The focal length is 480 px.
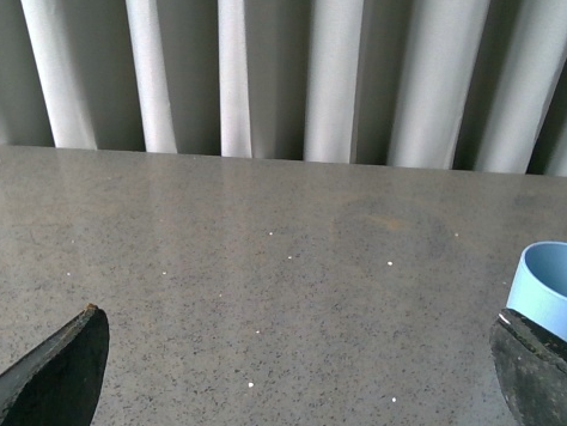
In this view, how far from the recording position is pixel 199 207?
618mm

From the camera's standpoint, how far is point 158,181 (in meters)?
0.679

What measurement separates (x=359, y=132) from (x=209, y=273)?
0.353 m

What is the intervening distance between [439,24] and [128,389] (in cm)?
56.1

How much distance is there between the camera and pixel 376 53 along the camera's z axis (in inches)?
26.40

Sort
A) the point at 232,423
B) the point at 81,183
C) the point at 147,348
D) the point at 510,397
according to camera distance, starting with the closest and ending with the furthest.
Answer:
the point at 510,397
the point at 232,423
the point at 147,348
the point at 81,183

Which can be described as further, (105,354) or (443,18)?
(443,18)

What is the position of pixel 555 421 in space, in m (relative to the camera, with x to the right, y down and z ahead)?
(0.046, 0.036, 0.083)

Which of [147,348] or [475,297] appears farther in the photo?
[475,297]

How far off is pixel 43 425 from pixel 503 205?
67.9cm

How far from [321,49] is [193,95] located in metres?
0.198

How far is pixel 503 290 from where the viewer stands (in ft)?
1.645

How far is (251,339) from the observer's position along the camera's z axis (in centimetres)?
42.1

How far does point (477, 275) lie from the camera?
0.519m

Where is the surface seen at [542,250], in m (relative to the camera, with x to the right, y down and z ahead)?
(0.204, 0.030, 0.388)

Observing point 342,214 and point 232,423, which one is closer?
point 232,423

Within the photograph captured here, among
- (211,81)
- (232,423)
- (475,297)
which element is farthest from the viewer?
(211,81)

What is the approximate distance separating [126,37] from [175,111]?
0.431 feet

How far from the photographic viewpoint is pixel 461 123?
2.338 ft

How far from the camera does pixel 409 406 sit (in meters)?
0.370

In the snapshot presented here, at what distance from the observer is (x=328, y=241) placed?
0.564 meters

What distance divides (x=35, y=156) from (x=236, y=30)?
1.257ft

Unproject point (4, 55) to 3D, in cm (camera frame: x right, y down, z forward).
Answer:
(-42.0, -23.7, 69.1)
